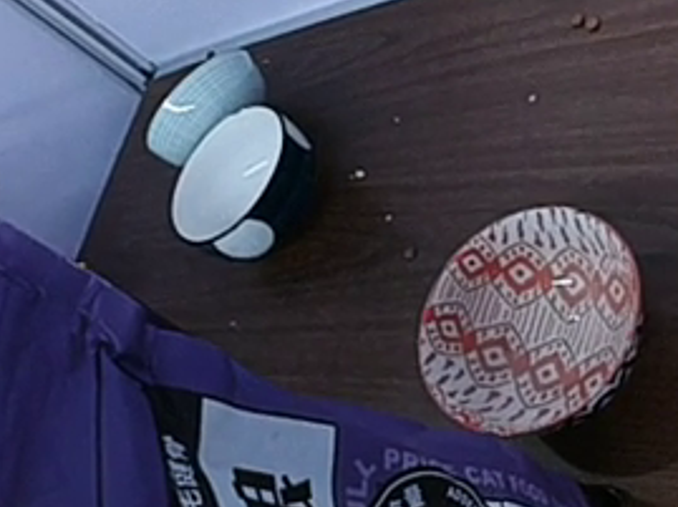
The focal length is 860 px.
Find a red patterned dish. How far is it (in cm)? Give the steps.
Position in the image: (530, 321)
Endpoints: (530, 210), (530, 432)
Apparent size = 432 − 210 = 222 px
Actual size ≈ 11.1 cm
Distance from the camera = focal length × actual size ÷ apparent size = 860 × 11.1 ÷ 222 = 43.0 cm
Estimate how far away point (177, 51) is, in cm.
88.3
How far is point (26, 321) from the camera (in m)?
0.18
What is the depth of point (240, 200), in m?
0.57
